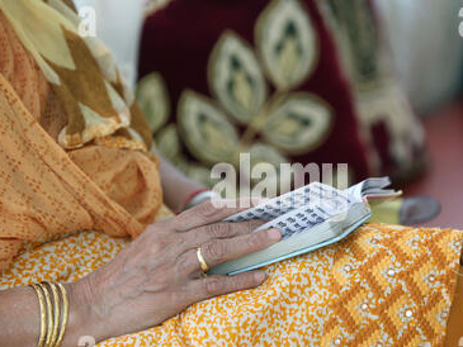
Please determine how far apart the open booklet seen at [308, 220] and the gold bangle bracelet seen at [51, 319] are.
21.2 cm
The spot at [146, 323] — depth?
87.3 cm
Depth to the gold bangle bracelet seen at [51, 319], please.
86.1 cm
